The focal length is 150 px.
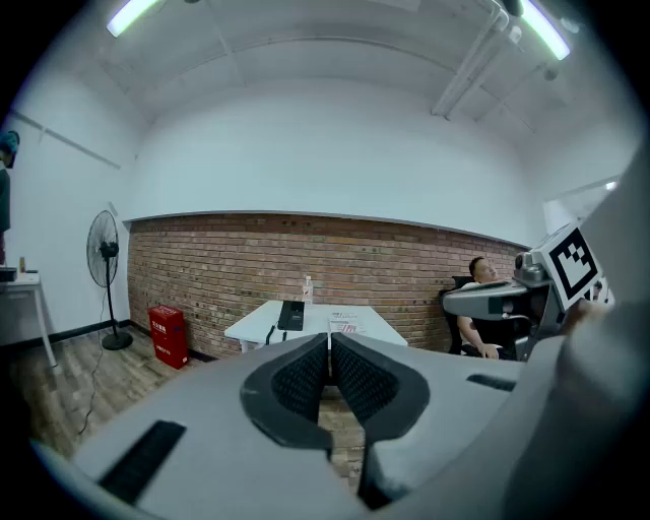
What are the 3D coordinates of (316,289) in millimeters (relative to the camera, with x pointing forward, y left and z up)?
(1186, 77, -235)

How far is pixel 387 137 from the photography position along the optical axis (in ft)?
3.535

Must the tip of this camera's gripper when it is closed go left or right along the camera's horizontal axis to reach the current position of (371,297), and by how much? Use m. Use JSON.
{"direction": "right", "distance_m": 0.353}

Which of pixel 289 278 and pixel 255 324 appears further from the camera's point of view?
pixel 289 278

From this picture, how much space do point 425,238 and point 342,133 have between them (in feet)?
3.741

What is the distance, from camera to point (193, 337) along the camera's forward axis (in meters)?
1.178

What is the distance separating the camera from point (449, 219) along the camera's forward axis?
106.2 centimetres

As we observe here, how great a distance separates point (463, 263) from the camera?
1.197 meters

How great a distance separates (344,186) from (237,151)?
1.002 metres

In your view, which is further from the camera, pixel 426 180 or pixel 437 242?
pixel 437 242

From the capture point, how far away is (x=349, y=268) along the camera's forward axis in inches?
46.91

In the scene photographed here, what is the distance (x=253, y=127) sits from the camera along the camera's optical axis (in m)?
1.076

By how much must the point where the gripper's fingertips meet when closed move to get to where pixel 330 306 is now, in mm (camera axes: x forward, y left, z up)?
(1043, -26, -303)

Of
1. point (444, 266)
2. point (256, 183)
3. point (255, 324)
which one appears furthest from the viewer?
point (444, 266)

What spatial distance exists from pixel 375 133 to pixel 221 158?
1.370 m

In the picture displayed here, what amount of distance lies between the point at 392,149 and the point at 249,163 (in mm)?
1198

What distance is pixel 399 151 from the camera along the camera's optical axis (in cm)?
107.3

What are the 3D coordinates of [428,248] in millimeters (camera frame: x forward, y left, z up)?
(1198, -889, 102)

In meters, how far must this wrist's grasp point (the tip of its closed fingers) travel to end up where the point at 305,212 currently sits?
1.066

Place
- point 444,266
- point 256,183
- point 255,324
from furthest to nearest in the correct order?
point 444,266
point 256,183
point 255,324

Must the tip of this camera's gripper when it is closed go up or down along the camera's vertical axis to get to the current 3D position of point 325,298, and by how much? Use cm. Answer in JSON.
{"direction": "down", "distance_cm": 24.6}

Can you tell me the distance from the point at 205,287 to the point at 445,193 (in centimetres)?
228.8

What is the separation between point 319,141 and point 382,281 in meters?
1.254

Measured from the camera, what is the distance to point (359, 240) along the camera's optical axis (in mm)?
1198

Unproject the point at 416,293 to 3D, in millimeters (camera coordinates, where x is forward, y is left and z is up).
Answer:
(1186, -773, -282)

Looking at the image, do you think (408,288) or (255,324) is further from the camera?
(408,288)

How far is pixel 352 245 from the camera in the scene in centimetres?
119.7
